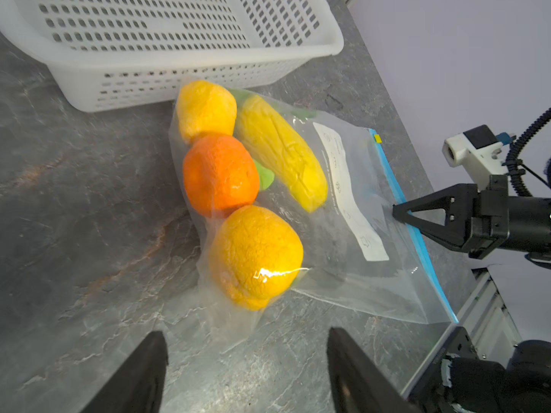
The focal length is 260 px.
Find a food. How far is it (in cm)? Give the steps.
Location: (256, 250)
Endpoints: (220, 286), (289, 224)
Size in pixels = sqrt((289 - 220)^2 + (286 - 224)^2) = 93 px
True size: about 6.2 cm
Distance = focal length * true size / size in pixels = 260 * 6.2 / 93 = 17.3 cm
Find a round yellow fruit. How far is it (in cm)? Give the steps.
Location: (205, 102)
Endpoints: (177, 115), (236, 103)
Size in pixels = sqrt((236 - 177)^2 + (115 - 103)^2) = 60 px
True size: about 5.2 cm
Distance = focal length * true size / size in pixels = 260 * 5.2 / 60 = 22.5 cm
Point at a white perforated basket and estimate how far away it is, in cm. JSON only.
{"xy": [119, 33], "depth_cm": 28.5}
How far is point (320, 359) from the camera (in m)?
0.09
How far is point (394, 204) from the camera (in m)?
0.35
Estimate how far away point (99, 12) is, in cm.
28.1
